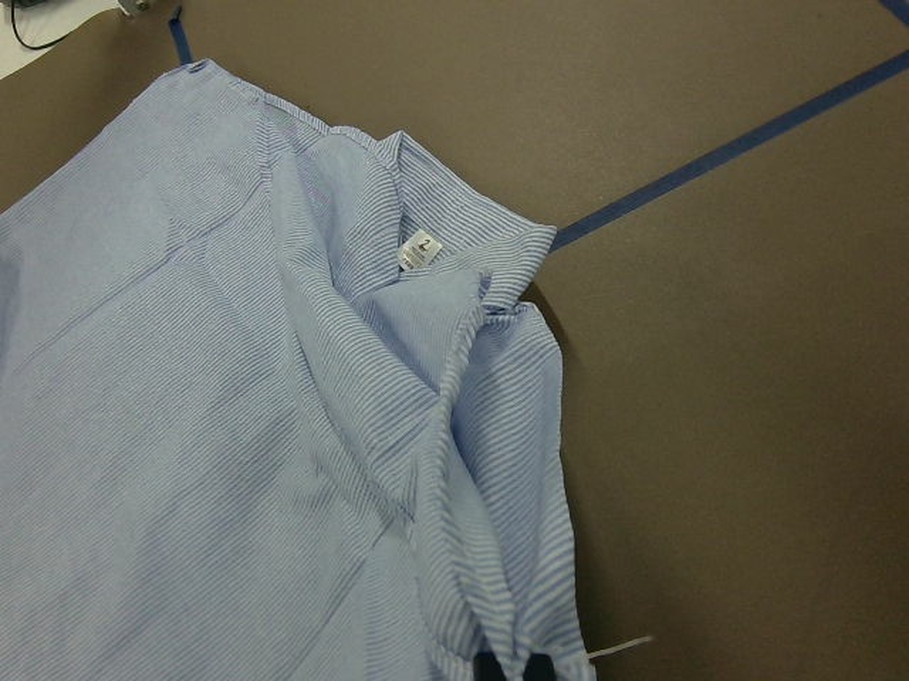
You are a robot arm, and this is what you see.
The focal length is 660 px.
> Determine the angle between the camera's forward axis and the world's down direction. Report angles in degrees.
28°.
